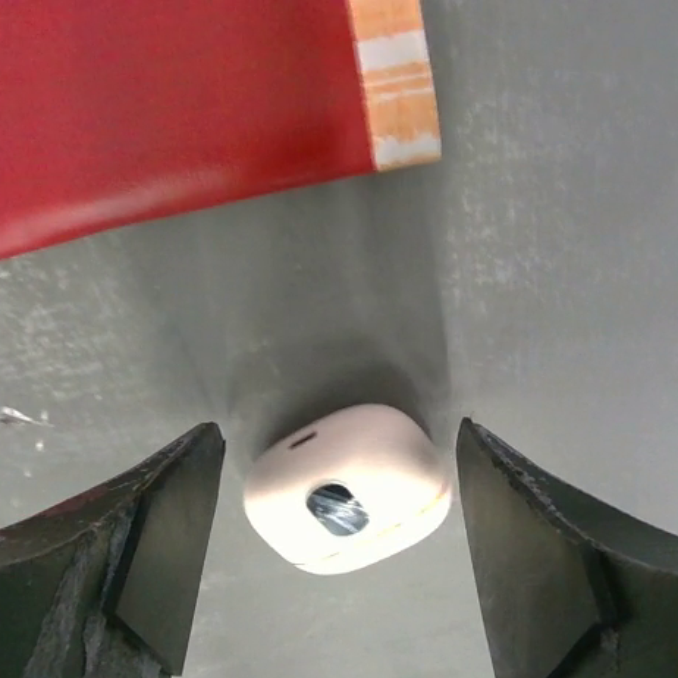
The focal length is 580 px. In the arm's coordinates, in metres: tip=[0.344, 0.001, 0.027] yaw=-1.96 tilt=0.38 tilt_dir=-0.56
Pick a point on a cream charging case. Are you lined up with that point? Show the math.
Cream charging case: at (351, 490)
Spot straight below the gripper: (339, 435)
Gap right in the picture ≈ 0.002 m
Gap up in the picture ≈ -0.009 m
Picture right, in the arm's axes = (cos(yaw), sin(yaw)) = (cos(-1.96), sin(-1.96)) = (-0.379, -0.925)
Picture up, in the arm's axes = (-sin(yaw), cos(yaw)) = (0.925, -0.379)
Move = gap right × picture right + gap up × picture up = 0.002 × (-0.379, -0.925) + (-0.009) × (0.925, -0.379) = (-0.009, 0.002) m
Target = tip + move = (0.344, 0.001) + (-0.009, 0.002) = (0.335, 0.003) m
Length of the move = √((-0.009)² + 0.002²) = 0.009 m
Lined up (within 0.02 m)? 0.009 < 0.02, so yes
